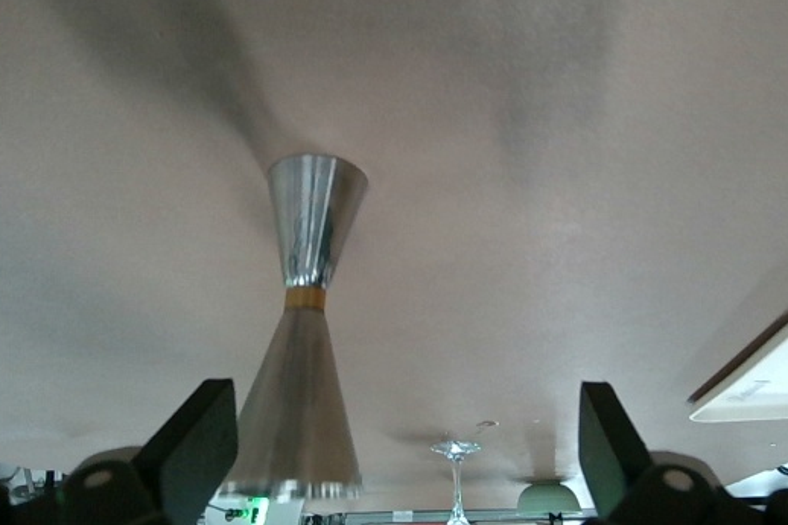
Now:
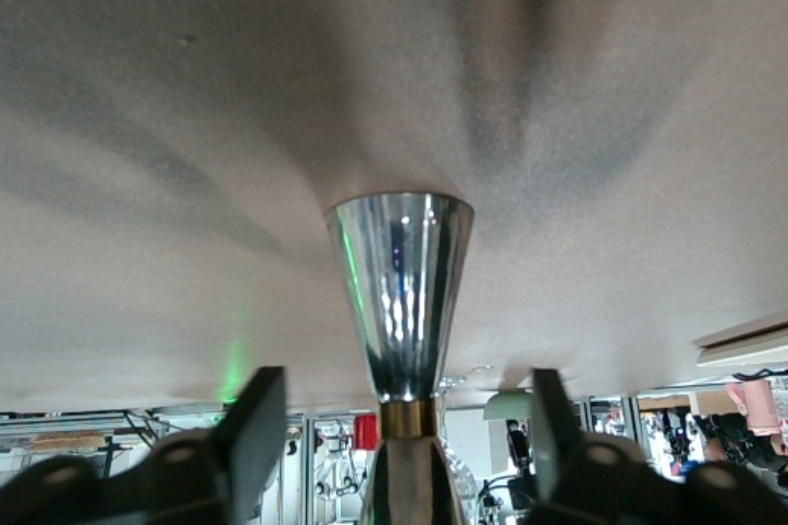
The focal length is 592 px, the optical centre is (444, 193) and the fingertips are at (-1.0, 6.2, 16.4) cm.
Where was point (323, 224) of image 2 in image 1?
[267, 186]
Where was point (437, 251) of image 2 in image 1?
[339, 198]
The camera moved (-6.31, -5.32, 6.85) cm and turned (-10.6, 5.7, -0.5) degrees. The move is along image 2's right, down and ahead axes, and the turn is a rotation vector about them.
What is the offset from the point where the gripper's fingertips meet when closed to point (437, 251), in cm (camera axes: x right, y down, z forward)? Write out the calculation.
Same point in image 1: (339, 198)
Lens distortion: small
Without the rotation = (339, 198) rotated by (10.6, -5.7, 0.5) degrees = (275, 85)
Shift in y = 85 - 251 = -166 px
Pixels from centre = 85 - 193 = -108 px
Depth = (focal length × move down - pixels from centre × move ahead) / shift = (592 × (-5.32) - (-108) × 6.85) / (-166) = (-3149.44 - (-739.8)) / (-166) = -2409.64 / (-166) = 14.5 cm
Right of the camera = (x - centre x) × depth / focal length = (437 - 444) × 14.5 / 592 = -0.2 cm
Down from the camera = (y - centre y) × depth / focal length = (251 - 193) × 14.5 / 592 = 1.4 cm
From the fingertips = (right, down, depth) - fingertips = (-0.2, 1.4, 14.5) - (-1.0, 6.2, 16.4) = (0.8, -4.8, -1.9) cm
Would closing now pinch that exact spot? no
